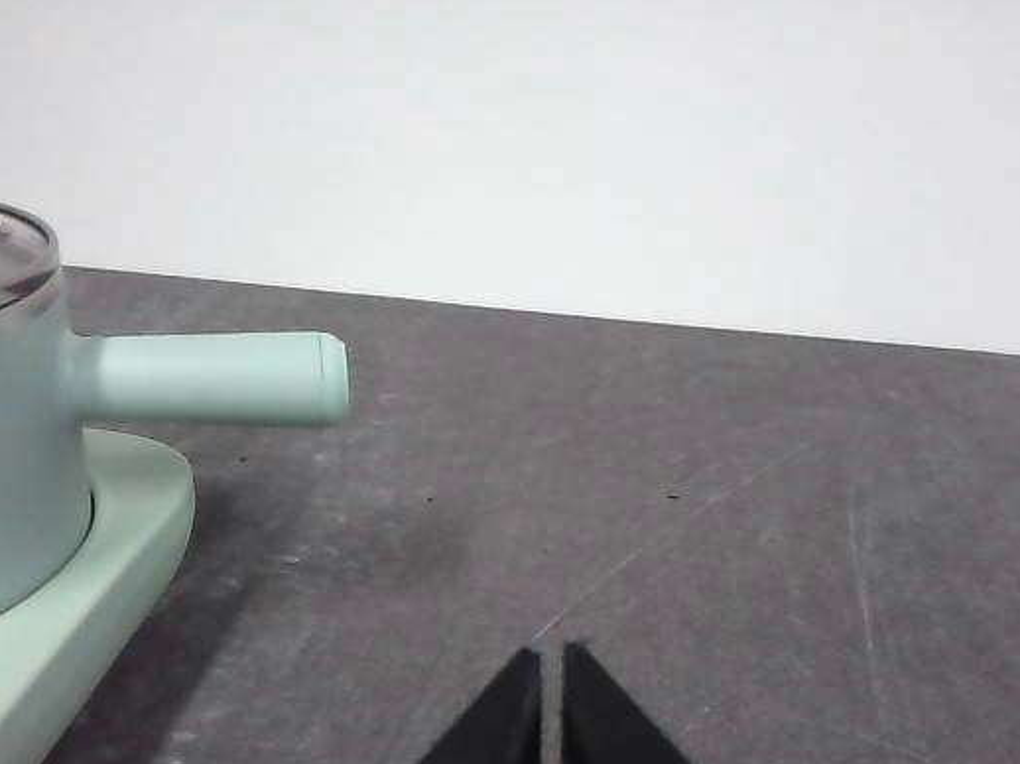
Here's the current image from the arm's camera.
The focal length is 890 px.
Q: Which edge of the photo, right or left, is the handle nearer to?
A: left
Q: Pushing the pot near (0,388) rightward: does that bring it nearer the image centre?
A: yes
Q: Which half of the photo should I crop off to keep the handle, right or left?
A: right
